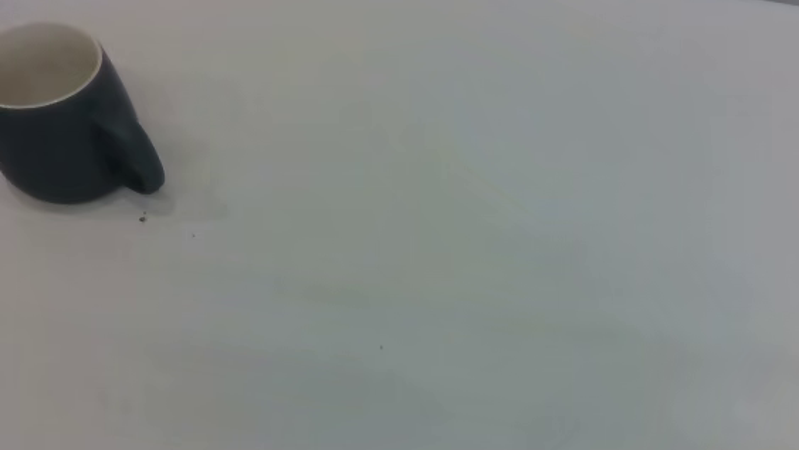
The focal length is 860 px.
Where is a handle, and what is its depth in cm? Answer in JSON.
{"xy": [131, 154], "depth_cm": 55.0}
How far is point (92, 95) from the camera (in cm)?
52.3
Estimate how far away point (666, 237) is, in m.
0.596
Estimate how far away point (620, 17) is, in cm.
71.2
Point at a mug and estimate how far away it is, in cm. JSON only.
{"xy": [74, 139], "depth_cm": 53.1}
